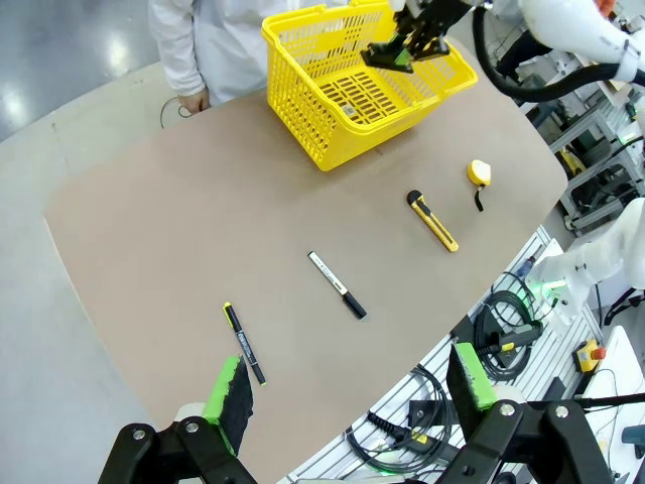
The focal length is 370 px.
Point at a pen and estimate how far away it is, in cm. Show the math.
Location: (348, 297)
Endpoints: (309, 252), (363, 316)
Span in the image = √((363 − 309)² + (316 − 252)²) = 84 px
Physical span ≈ 13.7 cm
Distance = focal length × physical span ÷ span in the image = 370 × 13.7 ÷ 84 = 60.3 cm
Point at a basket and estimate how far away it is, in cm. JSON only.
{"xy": [335, 85], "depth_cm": 73.2}
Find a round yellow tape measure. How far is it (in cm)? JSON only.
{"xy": [478, 170], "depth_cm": 75.6}
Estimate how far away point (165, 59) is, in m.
0.717
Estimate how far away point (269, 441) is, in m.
0.489
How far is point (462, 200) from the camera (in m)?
0.742
